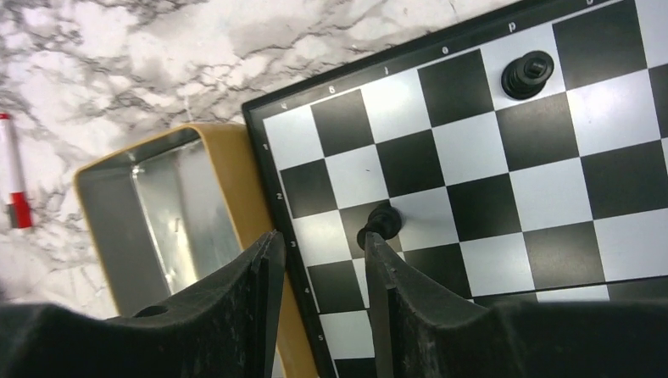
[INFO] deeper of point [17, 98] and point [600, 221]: point [17, 98]
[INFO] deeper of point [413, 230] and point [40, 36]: point [40, 36]
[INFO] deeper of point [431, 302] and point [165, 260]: point [165, 260]
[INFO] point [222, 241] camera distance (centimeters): 27.0
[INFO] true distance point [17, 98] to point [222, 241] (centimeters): 23.9
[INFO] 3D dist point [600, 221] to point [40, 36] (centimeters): 41.8
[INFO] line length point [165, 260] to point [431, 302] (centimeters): 26.5
